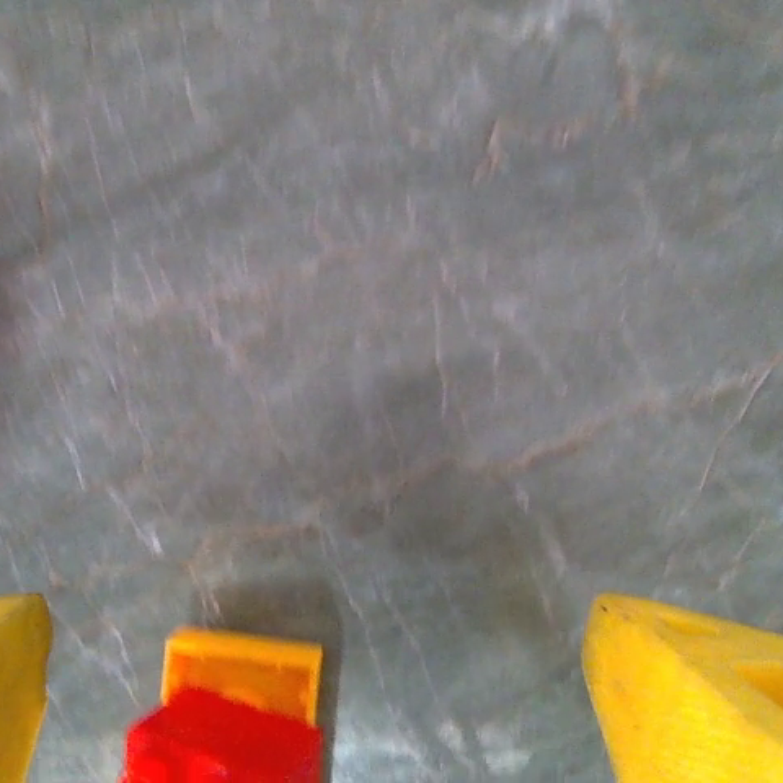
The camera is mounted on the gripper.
> is the yellow-orange brick at (x=245, y=666) more right than the gripper fingers
(yes/no)
No.
> Is the gripper going to be short of the yellow-orange brick at (x=245, y=666) even after moving 0.4 inches in the direction it points? (yes/no)
Yes.
> how far is the yellow-orange brick at (x=245, y=666) off the gripper line vertically in the hand cam
Report lengths in inches.
1.4 inches down.
